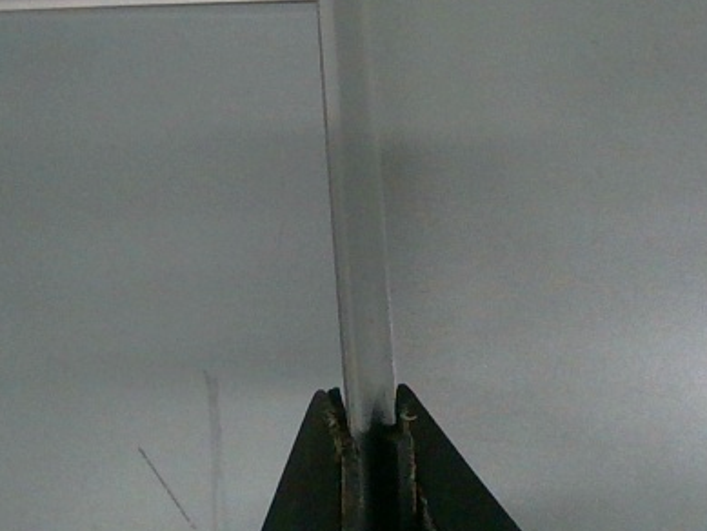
**Question:** How far apart are the spot at (x=562, y=111) and the spot at (x=547, y=71) in real space, point to point?
**Answer:** 0.7 centimeters.

**Question:** Find the depth of the spot at (x=306, y=488).
A) 7.8 centimeters
B) 13.0 centimeters
C) 36.8 centimeters
D) 21.9 centimeters
**Answer:** A)

**Question:** Straight-line distance, the spot at (x=306, y=488) to the spot at (x=622, y=491)?
A) 2.9 centimeters
B) 5.8 centimeters
C) 11.8 centimeters
D) 24.0 centimeters
**Answer:** B)

**Question:** Can you tell if the spot at (x=622, y=491) is closer to the camera than the spot at (x=146, y=530)?
A) No
B) Yes
**Answer:** B)

